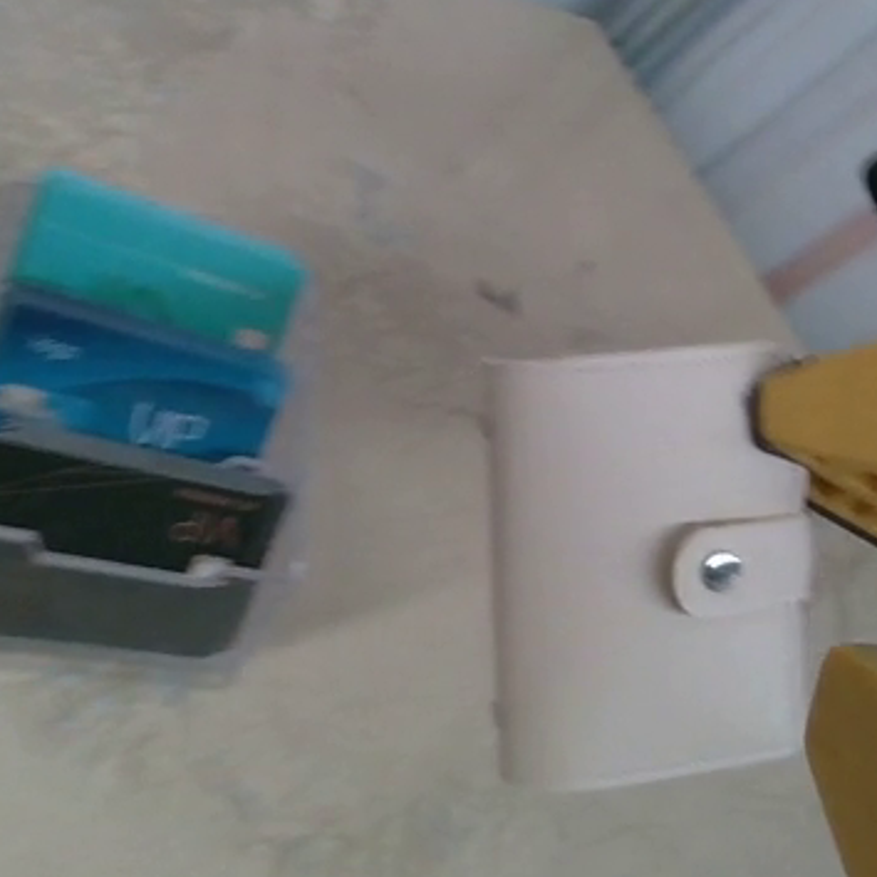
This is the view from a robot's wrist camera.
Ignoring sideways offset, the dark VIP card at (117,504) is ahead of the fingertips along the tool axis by 5.8in.
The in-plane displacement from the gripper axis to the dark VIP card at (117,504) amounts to 2.7in left and 3.3in down.
